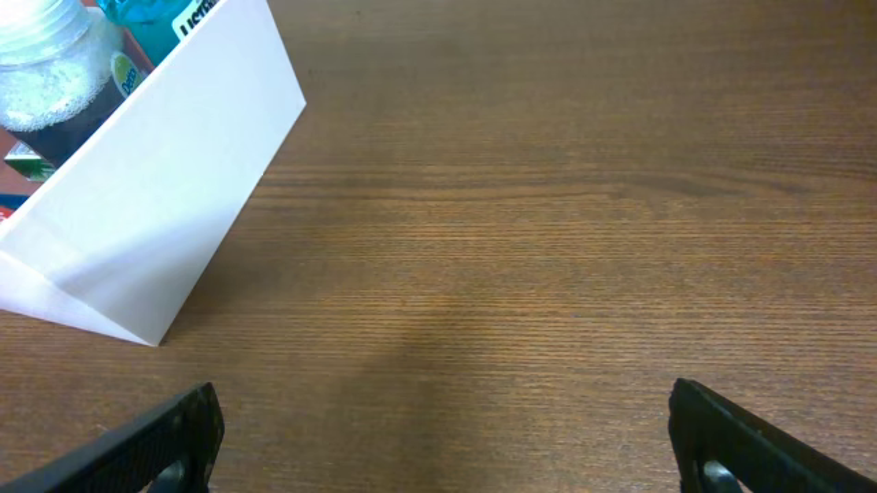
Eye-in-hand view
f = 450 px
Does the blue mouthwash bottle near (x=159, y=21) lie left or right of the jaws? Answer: left
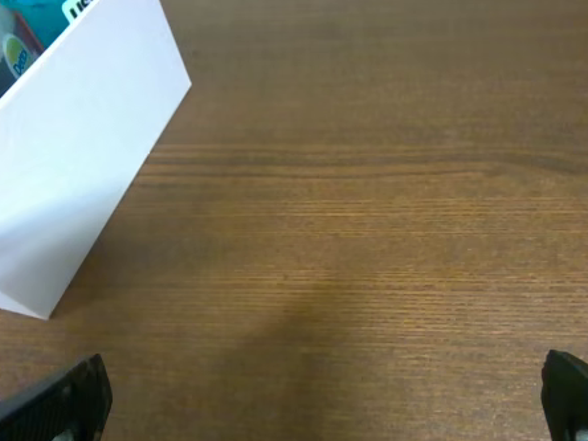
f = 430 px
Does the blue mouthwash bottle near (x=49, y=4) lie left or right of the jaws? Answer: left
